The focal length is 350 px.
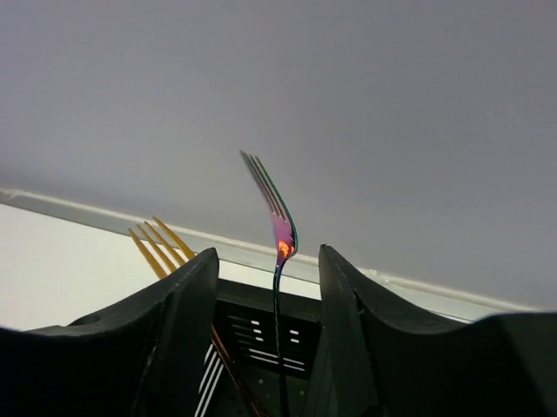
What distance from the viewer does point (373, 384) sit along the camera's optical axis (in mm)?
64

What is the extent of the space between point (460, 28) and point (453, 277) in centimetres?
24.7

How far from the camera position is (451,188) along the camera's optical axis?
28.2 centimetres

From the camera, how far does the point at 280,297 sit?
0.212 meters

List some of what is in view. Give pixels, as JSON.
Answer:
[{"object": "gold fork", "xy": [162, 243]}]

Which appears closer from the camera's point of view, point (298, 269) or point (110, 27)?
point (110, 27)

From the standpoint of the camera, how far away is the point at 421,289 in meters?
0.374

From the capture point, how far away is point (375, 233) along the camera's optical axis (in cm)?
35.0

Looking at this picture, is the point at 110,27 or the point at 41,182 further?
the point at 41,182

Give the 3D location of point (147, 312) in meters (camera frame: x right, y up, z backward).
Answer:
(-0.031, -0.024, -0.079)

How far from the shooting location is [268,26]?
9.35 inches

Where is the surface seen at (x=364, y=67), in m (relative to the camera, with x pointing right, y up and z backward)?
(0.058, 0.099, -0.236)

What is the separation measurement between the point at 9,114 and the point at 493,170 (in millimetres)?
528

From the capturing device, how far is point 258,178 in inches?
13.83

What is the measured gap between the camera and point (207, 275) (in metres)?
0.123

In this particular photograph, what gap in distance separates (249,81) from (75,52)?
0.572 ft

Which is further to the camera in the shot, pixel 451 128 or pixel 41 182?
pixel 41 182

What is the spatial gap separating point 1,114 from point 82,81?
0.174 m
